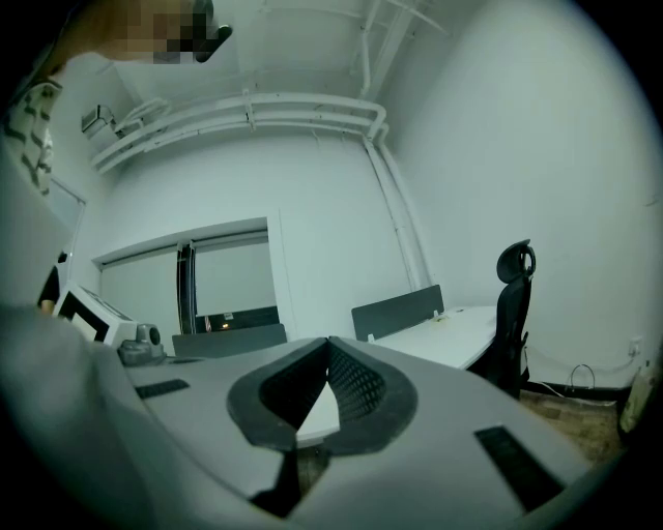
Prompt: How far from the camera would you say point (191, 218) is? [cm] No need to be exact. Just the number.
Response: 100

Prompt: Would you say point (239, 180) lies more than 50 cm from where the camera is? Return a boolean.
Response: true

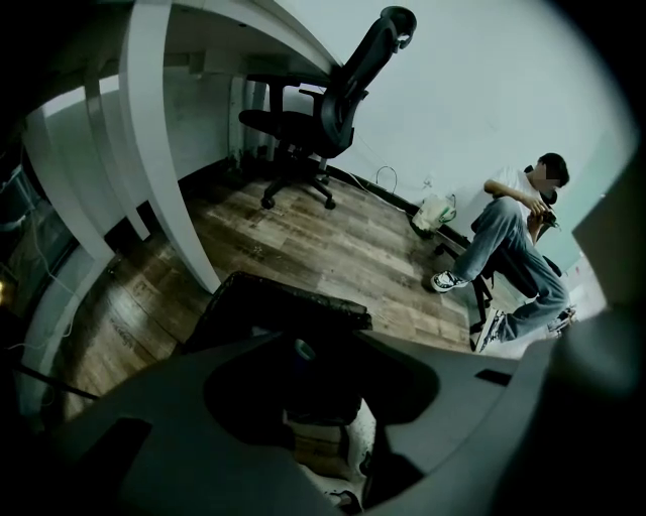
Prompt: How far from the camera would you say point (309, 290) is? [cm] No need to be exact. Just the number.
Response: 60

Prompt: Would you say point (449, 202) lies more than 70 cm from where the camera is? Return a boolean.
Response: true

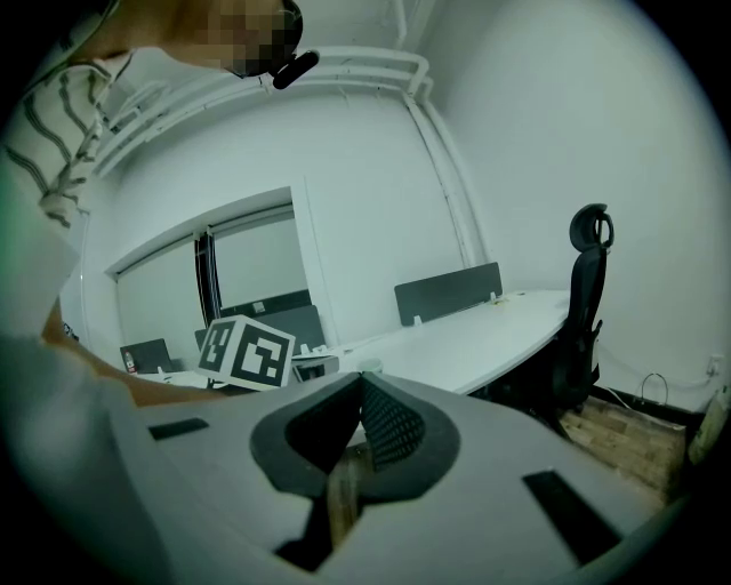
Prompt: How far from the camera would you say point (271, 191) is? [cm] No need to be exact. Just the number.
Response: 95

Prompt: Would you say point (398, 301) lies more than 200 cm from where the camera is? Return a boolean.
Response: false

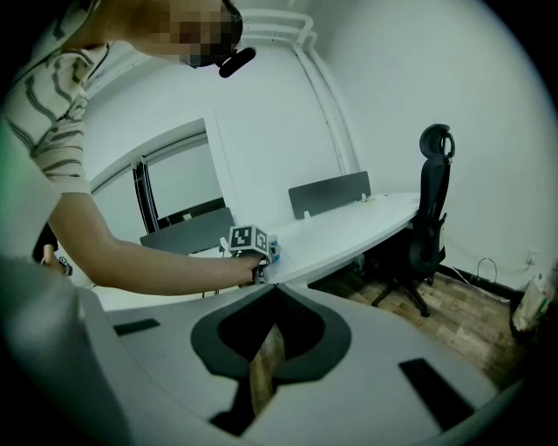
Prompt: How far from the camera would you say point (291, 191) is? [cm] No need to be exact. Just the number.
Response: 94

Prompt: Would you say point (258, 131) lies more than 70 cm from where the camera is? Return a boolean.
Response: true

